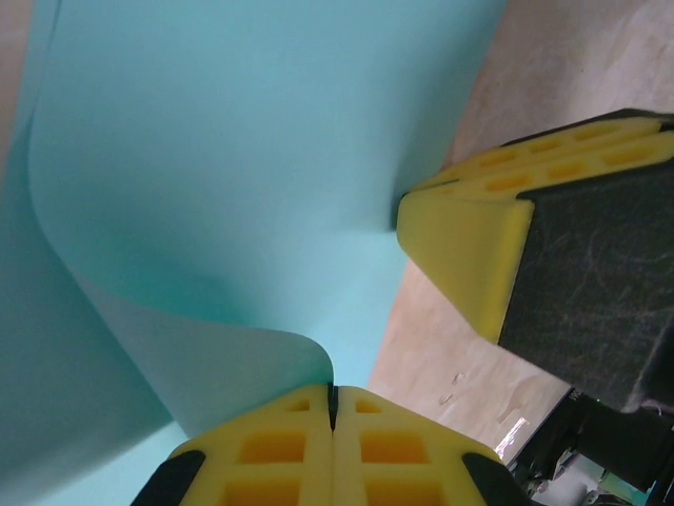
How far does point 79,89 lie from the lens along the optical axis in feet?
0.199

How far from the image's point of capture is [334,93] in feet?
0.298

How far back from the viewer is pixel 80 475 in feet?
0.267

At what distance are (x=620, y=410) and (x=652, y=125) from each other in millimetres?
66

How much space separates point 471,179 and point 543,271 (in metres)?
0.032

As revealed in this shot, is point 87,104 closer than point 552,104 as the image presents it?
Yes

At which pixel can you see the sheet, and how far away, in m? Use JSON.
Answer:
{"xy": [232, 158], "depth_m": 0.080}

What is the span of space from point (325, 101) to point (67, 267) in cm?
6.0

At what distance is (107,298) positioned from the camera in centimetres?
7.2

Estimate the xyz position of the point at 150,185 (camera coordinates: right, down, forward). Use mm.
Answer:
(-31, -12, 72)

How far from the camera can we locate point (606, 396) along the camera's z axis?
0.091 meters

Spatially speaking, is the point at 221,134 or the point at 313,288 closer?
the point at 221,134

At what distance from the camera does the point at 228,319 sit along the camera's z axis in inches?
3.64

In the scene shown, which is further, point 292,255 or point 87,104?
point 292,255

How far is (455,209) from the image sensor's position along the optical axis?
9.5 centimetres

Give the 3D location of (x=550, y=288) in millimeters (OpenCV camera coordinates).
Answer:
(46, 7, 86)

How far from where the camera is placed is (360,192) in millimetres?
106

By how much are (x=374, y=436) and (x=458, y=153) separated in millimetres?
92
